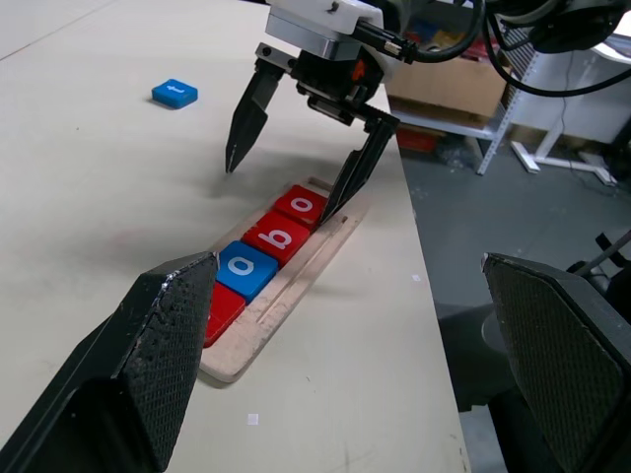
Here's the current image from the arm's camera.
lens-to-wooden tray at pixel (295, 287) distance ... 23.3 cm.
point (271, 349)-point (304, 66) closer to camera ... Point (271, 349).
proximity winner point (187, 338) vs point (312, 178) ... Point (187, 338).
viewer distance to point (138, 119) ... 35.2 cm.
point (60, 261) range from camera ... 22.3 cm.
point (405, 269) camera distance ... 26.5 cm.
